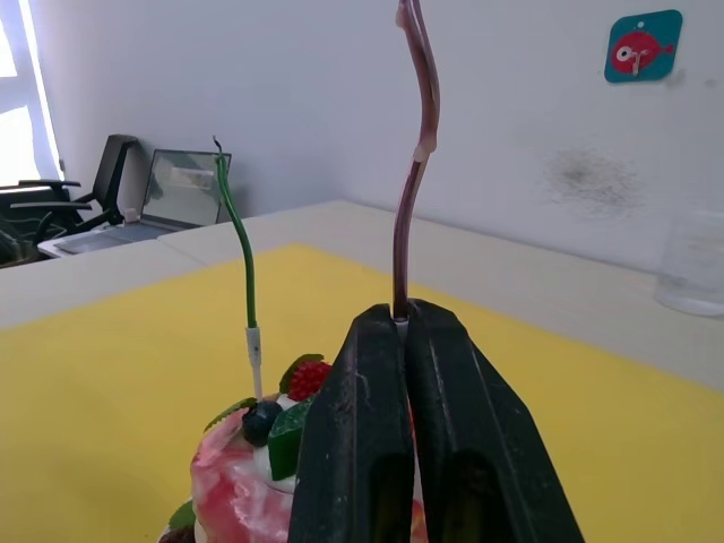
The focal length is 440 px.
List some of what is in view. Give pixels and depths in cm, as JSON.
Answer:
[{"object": "pink candle", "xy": [429, 119], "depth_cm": 8.1}]

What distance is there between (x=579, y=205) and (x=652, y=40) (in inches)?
9.18

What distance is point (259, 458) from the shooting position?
13.8cm

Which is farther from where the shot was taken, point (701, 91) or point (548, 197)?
point (548, 197)

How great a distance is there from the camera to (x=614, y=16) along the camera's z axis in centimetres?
60.1

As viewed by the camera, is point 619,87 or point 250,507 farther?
point 619,87

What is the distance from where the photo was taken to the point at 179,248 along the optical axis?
66.3 cm

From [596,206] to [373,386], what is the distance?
70.6cm

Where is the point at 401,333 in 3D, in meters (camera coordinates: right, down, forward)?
(0.007, 0.013, 0.088)

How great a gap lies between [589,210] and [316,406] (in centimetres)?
71.4

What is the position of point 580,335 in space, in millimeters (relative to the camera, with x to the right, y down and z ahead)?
(209, 67, 432)

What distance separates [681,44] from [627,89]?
0.073 metres

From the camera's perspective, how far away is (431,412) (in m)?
0.067

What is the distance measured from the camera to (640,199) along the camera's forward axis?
0.628 metres

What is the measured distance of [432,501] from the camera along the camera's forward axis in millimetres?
65

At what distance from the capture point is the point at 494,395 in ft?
0.222

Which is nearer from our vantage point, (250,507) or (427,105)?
(427,105)

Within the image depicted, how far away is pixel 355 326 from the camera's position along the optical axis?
82mm
